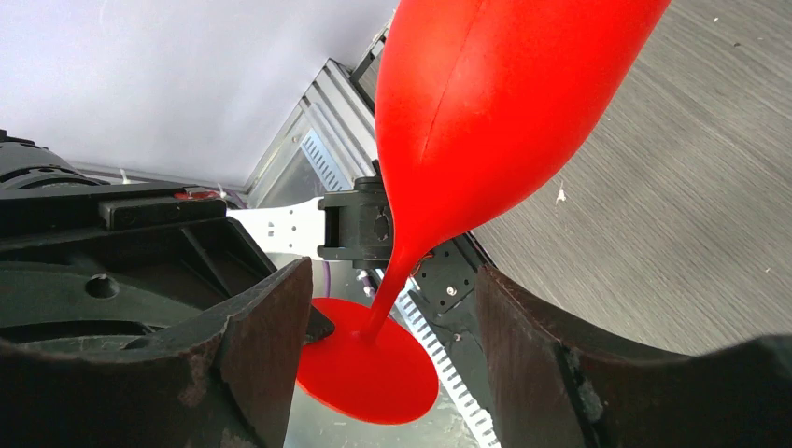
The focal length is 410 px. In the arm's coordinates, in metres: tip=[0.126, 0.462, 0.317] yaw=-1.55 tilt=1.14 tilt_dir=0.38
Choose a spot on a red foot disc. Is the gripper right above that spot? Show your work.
Red foot disc: at (370, 378)
Where the gripper would land: (402, 271)
Gap right in the image ≈ -0.010 m
Gap up in the image ≈ -0.041 m
Image right, in the arm's axes = (cos(yaw), sin(yaw)) = (cos(-1.55), sin(-1.55)) = (0.021, -1.000)
Image up, in the arm's axes = (-sin(yaw), cos(yaw)) = (1.000, 0.021)
Move = gap right × image right + gap up × image up = -0.010 × (0.021, -1.000) + (-0.041) × (1.000, 0.021) = (-0.041, 0.009) m
Goal = tip + move = (0.126, 0.462) + (-0.041, 0.009) = (0.085, 0.471) m
Distance to move = √((-0.041)² + 0.009²) = 0.042 m
Lined up (within 0.02 m)? 0.042 ≥ 0.02, so no
